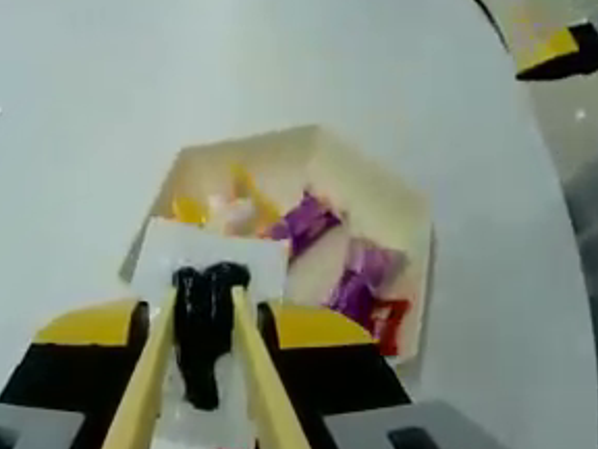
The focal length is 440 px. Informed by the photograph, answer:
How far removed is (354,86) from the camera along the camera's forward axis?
428mm

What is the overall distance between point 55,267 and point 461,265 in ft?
1.034

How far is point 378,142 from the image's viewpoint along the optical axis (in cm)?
39.2

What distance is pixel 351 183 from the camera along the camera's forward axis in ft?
1.157

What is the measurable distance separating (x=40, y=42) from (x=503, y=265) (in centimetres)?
55.1

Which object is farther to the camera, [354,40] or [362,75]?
[354,40]

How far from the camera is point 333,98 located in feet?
1.361

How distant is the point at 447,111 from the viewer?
0.420 meters

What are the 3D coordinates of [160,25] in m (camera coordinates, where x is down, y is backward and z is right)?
(-0.232, -0.459, -0.159)

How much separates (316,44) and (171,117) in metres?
0.186

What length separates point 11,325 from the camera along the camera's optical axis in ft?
0.886

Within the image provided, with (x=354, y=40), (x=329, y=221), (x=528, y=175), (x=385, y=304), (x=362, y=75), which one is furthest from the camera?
(x=354, y=40)

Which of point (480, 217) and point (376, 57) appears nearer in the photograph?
point (480, 217)

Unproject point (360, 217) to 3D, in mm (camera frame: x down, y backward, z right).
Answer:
(-5, -346, 48)

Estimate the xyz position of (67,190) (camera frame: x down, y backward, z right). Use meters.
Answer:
(-0.023, -0.335, -0.194)

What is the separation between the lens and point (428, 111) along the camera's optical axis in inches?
16.46

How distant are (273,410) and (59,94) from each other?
1.418 feet

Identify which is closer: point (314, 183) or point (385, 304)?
point (385, 304)

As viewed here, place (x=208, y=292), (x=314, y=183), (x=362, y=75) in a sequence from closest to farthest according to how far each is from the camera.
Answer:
1. (x=208, y=292)
2. (x=314, y=183)
3. (x=362, y=75)

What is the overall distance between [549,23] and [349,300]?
232.2 centimetres

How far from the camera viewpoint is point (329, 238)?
1.093ft

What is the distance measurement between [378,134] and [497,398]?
0.830 feet

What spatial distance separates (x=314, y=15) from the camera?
0.488 m
